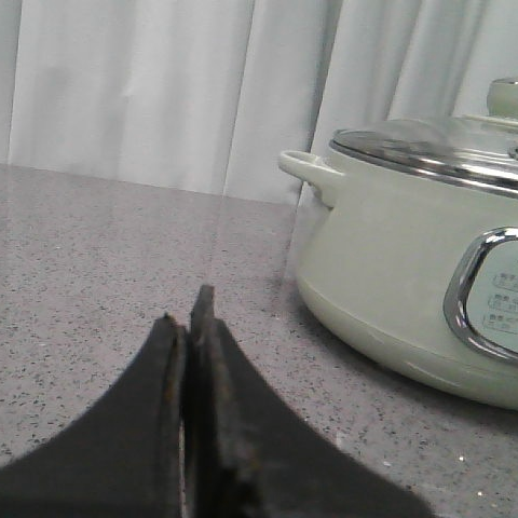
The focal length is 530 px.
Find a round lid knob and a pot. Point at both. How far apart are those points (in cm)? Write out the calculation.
Round lid knob: at (514, 96), depth ≈ 35.2 cm
Pot: at (418, 269), depth ≈ 30.4 cm
Offset in the image plane ≈ 13.8 cm
Depth offset = 35.2 - 30.4 = 4.8 cm
Total distance = √(offset in the image plane² + depth offset²) = √(13.8² + 4.8²) = 14.6 cm
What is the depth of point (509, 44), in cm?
72.3
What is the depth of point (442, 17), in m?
0.717
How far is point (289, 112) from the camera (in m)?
0.757
